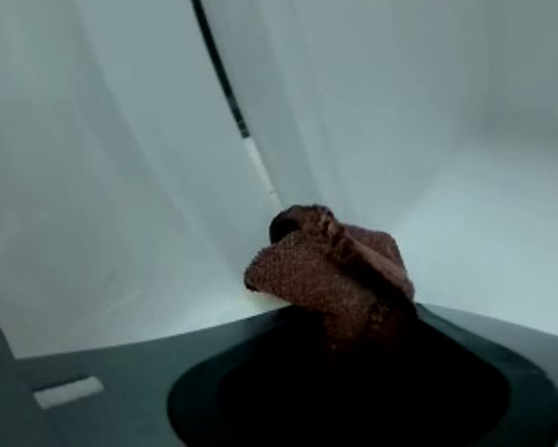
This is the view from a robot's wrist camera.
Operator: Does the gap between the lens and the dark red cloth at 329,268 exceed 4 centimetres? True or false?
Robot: True.
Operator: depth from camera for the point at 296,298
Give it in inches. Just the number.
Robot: 3.7
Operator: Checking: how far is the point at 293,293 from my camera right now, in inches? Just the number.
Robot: 3.7
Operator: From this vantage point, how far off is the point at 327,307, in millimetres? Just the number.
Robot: 90
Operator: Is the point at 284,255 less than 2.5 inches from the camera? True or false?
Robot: False.
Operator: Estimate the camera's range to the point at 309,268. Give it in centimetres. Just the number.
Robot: 9.3
